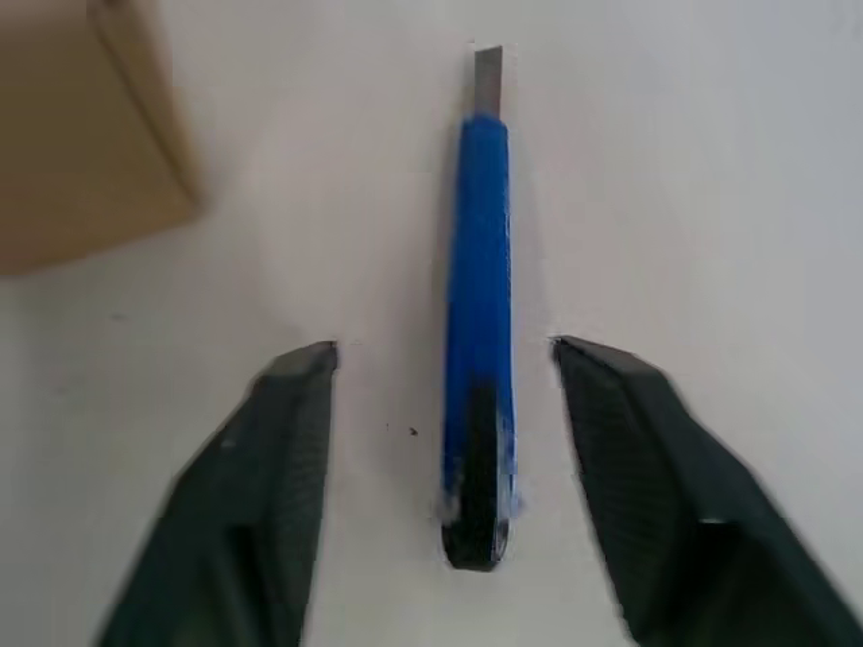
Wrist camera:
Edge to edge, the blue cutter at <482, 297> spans 0.015 m.
